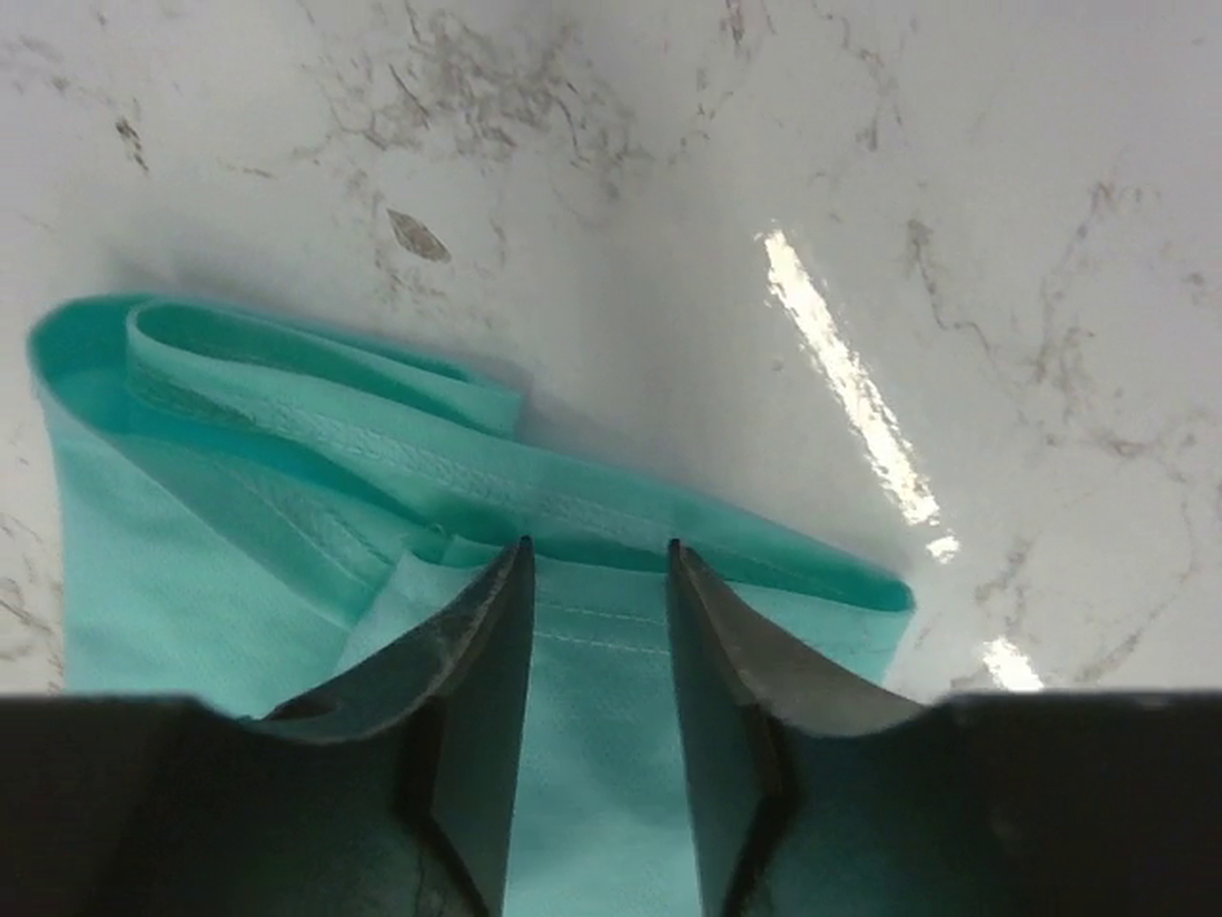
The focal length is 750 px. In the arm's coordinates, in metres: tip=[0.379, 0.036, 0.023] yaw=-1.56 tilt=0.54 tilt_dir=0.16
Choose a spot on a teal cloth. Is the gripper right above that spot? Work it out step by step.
Teal cloth: pixel (287, 488)
Spot straight below the gripper: (600, 551)
Gap right in the picture ≈ -0.065 m
Gap up in the picture ≈ 0.013 m
Picture right, in the arm's axes = (cos(yaw), sin(yaw)) = (cos(-1.56), sin(-1.56)) = (0.011, -1.000)
Picture up, in the arm's axes = (-sin(yaw), cos(yaw)) = (1.000, 0.011)
Move = gap right · picture right + gap up · picture up = -0.065 · (0.011, -1.000) + 0.013 · (1.000, 0.011) = (0.012, 0.065) m
New position = tip + move = (0.379, 0.036) + (0.012, 0.065) = (0.391, 0.101) m
Length of the move = √(0.012² + 0.065²) = 0.066 m
Lined up (within 0.02 m)? 0.066 ≥ 0.02, so no
